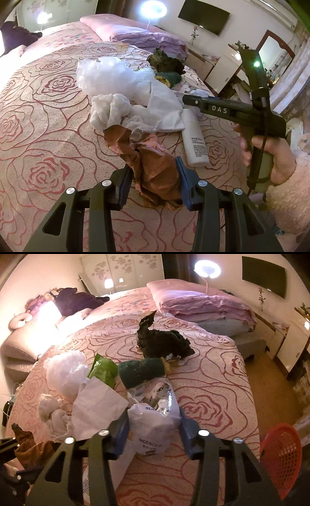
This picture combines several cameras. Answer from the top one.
camera to point (113, 168) distance pls
Measure in cm.

approximately 13.3 centimetres

what is distance of point (197, 61) to the camera
Measure in cm.

approximately 158.1 centimetres

Work out whether point (195, 57) or point (119, 161) is the more distant one.

point (195, 57)

At what distance from the camera does point (117, 228) appear (cm)?

approximately 9.1 centimetres

Guess how far point (169, 185) is from the lens. Measure in cm.

approximately 8.7 centimetres

Distance between point (205, 164) and point (195, 57) please
Measure in cm.

approximately 185.1 centimetres

